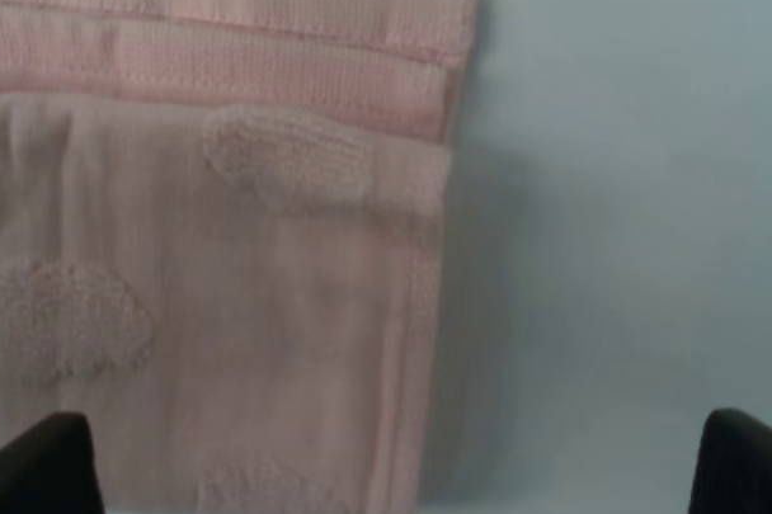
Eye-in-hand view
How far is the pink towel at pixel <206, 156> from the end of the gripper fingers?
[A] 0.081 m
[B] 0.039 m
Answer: A
